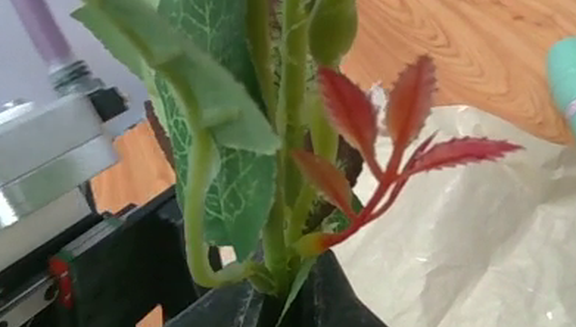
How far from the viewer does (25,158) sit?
172 millimetres

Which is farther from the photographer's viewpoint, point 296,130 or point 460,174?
point 460,174

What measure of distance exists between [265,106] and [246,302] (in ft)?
0.105

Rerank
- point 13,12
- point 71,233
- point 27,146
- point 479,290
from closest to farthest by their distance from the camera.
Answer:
point 27,146 < point 71,233 < point 479,290 < point 13,12

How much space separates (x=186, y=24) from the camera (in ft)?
0.310

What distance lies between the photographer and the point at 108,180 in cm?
66.7

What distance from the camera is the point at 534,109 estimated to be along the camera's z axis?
0.501m

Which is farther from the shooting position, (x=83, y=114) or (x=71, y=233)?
(x=71, y=233)

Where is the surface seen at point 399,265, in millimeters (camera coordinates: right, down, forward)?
(78, 71, 432)

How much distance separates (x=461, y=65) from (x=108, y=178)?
0.374 metres

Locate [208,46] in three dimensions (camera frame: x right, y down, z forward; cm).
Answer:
(-1.1, -1.7, 9.3)

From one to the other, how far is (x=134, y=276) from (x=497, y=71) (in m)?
0.405

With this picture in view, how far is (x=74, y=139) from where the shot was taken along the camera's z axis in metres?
0.179

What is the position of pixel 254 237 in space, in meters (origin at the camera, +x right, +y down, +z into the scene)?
(-0.005, 0.012, 0.102)

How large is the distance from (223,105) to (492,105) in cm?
46.7

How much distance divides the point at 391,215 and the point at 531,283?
0.343ft

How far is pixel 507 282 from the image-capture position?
414 millimetres

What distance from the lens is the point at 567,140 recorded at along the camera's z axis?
472mm

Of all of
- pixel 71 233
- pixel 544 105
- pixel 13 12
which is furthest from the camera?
pixel 13 12

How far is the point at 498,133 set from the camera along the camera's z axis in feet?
1.384

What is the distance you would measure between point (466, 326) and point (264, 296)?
1.116 ft

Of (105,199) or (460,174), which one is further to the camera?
(105,199)

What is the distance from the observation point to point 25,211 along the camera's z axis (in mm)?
173
